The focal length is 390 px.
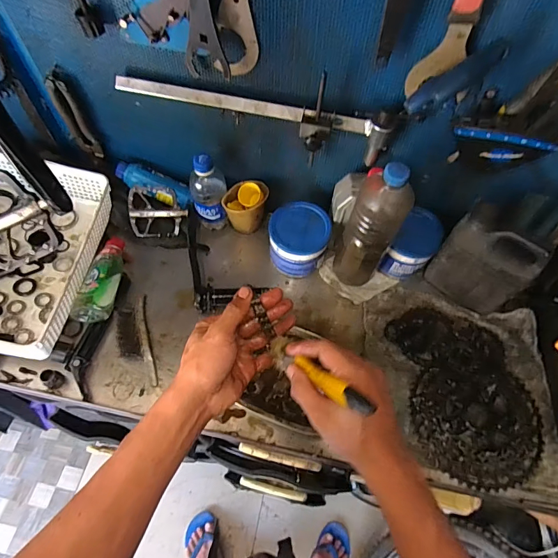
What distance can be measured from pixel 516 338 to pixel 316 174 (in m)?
0.432

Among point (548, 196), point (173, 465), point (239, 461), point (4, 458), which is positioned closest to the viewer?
point (173, 465)

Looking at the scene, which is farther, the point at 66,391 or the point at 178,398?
the point at 66,391

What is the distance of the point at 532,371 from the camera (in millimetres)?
630

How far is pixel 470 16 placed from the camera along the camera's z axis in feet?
1.376

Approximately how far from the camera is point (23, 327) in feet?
2.055

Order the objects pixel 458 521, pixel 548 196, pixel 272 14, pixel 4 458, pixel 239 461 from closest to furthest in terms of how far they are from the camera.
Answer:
pixel 272 14
pixel 548 196
pixel 239 461
pixel 458 521
pixel 4 458

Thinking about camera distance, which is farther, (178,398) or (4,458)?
(4,458)

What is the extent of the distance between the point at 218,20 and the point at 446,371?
59.2 cm

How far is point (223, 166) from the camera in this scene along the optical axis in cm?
67.9

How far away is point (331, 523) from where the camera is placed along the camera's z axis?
1.222 metres

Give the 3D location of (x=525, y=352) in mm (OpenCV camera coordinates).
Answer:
(402, 121, 644)

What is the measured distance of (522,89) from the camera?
0.472m

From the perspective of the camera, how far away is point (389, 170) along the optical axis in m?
0.485

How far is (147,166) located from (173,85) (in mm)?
208

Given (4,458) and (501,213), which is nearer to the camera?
(501,213)

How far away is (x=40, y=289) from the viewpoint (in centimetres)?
65.7

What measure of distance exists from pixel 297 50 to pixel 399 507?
526 mm

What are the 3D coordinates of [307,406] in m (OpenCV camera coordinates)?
(0.028, 0.124, 0.385)

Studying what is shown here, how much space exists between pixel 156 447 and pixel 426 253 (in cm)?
50.8

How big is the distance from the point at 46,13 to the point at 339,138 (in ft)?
1.440

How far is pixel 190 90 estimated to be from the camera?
0.553 m

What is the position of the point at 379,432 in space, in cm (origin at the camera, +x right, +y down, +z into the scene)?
(9.1, 13.9, 35.7)
